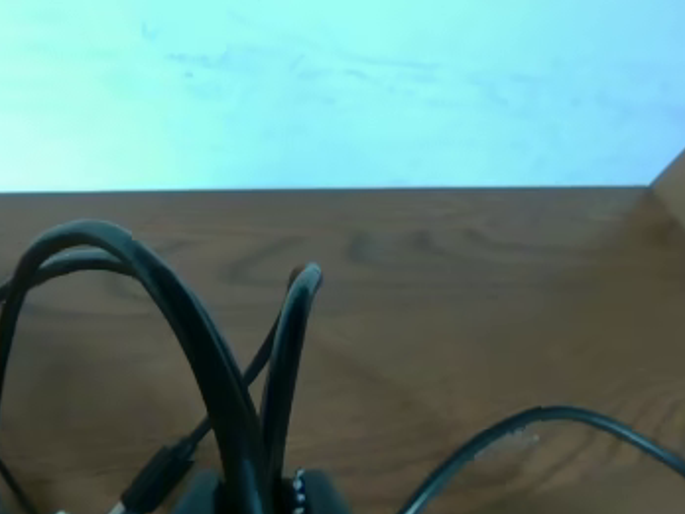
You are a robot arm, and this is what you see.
Please determine whether the spot at pixel (x=20, y=111) is closer to the camera than the spot at pixel (x=560, y=325). Yes or no?
=> Yes.
Tell me the distance from the viewpoint to the spot at pixel (x=195, y=109). In cm, please.
=> 53.3
Assess if the spot at pixel (x=386, y=237) is at a larger distance from the camera than the spot at pixel (x=544, y=195). Yes or no?
=> No.
